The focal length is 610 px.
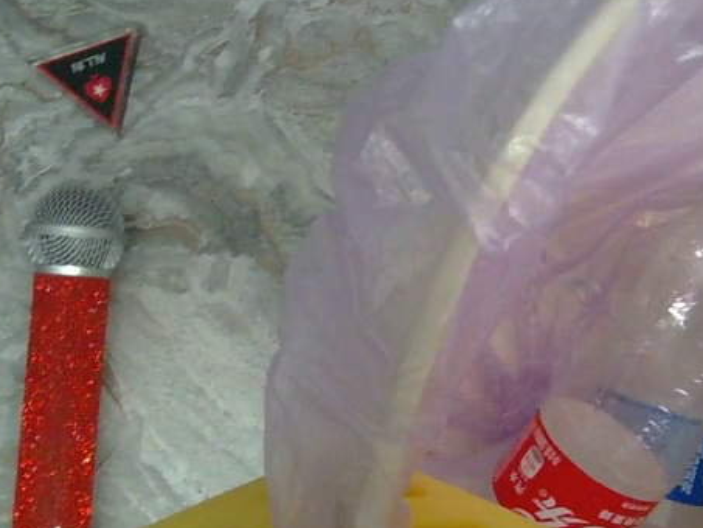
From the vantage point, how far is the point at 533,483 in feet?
0.599

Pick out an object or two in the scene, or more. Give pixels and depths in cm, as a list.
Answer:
- red-labelled bottle (602,474): 17.3 cm
- small red triangle (98,75): 35.0 cm

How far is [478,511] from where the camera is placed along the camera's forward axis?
72 millimetres

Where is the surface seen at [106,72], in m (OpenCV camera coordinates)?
(-0.144, -0.112, 0.350)

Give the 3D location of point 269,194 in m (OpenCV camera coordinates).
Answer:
(-0.049, -0.041, 0.358)

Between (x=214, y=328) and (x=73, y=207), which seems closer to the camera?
(x=73, y=207)

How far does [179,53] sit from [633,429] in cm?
31.5

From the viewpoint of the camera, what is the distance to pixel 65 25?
359 millimetres

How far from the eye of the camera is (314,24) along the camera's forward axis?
0.371 meters

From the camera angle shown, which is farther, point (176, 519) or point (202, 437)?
point (202, 437)

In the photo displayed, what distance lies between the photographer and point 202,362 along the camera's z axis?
0.345 meters

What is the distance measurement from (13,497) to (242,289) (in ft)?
0.563

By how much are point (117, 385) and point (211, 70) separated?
0.193 m

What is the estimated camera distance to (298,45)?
14.54 inches

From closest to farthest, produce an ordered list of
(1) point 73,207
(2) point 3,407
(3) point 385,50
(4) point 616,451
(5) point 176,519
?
(5) point 176,519 < (4) point 616,451 < (1) point 73,207 < (2) point 3,407 < (3) point 385,50

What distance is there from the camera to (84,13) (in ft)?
1.183

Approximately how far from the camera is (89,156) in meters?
0.352

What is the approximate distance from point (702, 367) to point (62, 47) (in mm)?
364
